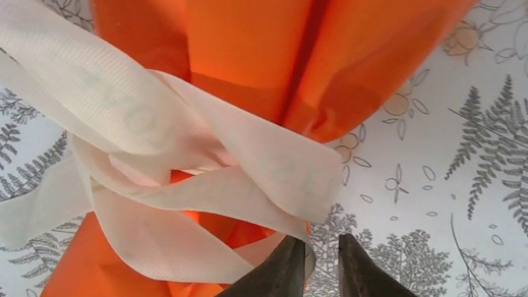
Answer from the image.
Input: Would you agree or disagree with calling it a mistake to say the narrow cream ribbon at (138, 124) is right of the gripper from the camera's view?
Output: agree
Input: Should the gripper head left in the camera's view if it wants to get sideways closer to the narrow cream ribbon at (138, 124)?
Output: yes
